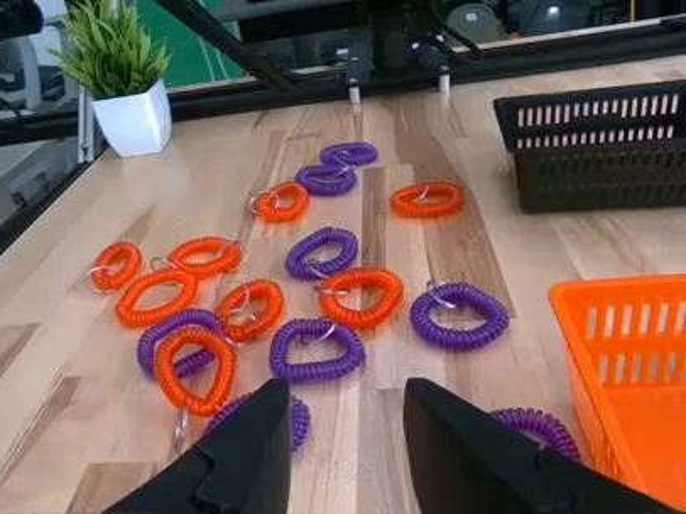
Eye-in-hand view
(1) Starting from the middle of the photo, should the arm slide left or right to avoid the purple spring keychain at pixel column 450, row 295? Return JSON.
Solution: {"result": "left"}
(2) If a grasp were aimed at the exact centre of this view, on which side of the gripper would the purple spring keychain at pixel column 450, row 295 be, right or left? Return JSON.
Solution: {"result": "right"}
